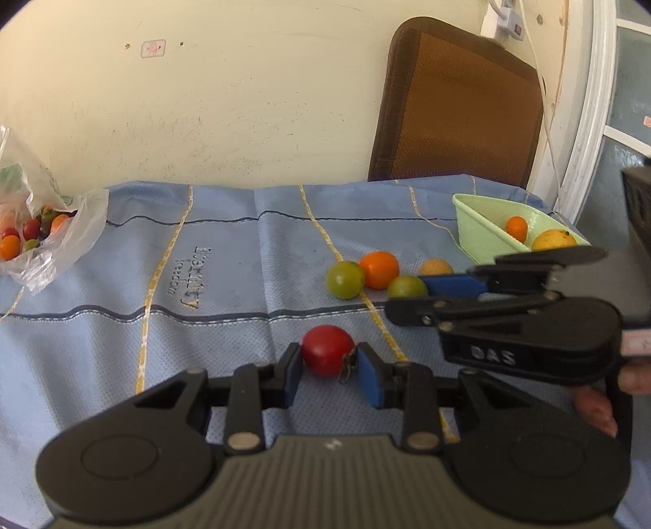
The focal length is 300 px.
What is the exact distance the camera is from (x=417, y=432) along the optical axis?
2.48 inches

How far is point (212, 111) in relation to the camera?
0.33 meters

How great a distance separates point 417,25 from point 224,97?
0.28m

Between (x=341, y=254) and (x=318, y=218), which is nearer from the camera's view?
(x=341, y=254)

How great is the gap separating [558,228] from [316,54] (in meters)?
0.40

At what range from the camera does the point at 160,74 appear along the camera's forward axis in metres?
0.27

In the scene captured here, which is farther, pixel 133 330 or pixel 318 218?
pixel 318 218

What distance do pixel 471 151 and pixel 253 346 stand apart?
482mm

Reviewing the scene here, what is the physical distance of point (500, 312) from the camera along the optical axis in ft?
0.42

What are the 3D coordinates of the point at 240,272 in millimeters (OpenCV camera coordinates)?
(-73, -5, 231)

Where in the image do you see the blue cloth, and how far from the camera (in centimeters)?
[228, 285], 21.6 centimeters

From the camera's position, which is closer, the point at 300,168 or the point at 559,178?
the point at 300,168

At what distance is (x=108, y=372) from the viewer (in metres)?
0.13

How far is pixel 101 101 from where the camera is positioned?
25.9cm

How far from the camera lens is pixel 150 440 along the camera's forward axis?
0.05 meters

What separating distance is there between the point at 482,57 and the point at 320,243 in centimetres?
40.9

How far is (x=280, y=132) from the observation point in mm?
377

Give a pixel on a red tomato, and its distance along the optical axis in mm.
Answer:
(328, 355), 139 mm

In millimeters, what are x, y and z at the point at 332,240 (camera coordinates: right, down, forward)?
(-1, -38, 294)
